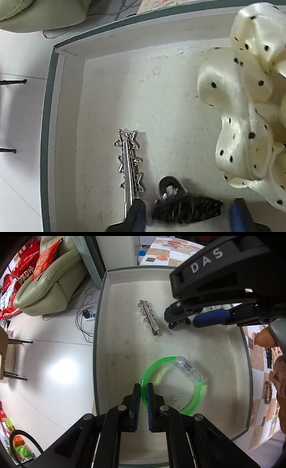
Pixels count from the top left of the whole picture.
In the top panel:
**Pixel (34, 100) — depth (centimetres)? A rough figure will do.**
About 130 cm.

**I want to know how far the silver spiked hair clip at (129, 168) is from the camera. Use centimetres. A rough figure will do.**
The silver spiked hair clip at (129, 168) sits about 15 cm away.

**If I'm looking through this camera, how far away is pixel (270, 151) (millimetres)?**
81 mm or so.

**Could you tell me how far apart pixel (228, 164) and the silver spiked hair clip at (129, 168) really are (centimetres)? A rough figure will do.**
Roughly 8 cm in a straight line.

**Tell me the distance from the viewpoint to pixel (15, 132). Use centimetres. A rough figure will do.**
Roughly 140 cm.

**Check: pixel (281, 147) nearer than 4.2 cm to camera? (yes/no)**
no

